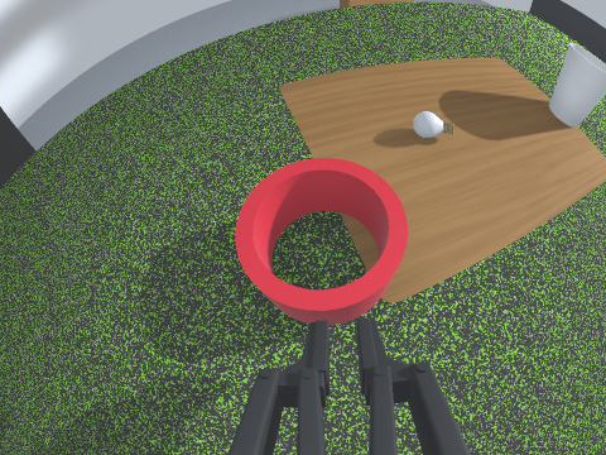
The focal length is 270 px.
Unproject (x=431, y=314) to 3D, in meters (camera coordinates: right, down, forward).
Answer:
(0.084, 0.058, 0.160)

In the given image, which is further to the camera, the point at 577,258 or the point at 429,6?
the point at 429,6

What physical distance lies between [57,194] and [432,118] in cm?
48.2

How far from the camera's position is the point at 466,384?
0.133 metres

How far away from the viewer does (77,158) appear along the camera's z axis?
1.026 feet

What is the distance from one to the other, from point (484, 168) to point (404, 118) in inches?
3.81

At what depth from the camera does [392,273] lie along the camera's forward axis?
0.130 m

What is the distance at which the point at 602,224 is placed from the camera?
16.1 centimetres

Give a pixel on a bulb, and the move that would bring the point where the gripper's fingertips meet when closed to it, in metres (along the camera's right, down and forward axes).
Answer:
(431, 125), offset (0.096, -0.142, 0.096)

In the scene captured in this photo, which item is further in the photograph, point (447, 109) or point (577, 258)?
point (447, 109)

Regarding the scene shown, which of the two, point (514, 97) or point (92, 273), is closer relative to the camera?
point (92, 273)

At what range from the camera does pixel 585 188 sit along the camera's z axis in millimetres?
184

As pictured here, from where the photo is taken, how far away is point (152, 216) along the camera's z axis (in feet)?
0.757

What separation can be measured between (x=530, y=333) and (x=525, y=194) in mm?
131

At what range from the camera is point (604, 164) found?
0.196 metres

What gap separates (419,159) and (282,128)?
0.138m

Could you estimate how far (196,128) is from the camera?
286mm

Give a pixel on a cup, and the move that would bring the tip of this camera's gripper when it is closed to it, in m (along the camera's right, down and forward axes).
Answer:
[580,86], offset (0.327, -0.234, 0.060)

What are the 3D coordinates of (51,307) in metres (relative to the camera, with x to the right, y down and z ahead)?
(-0.274, 0.084, 0.197)
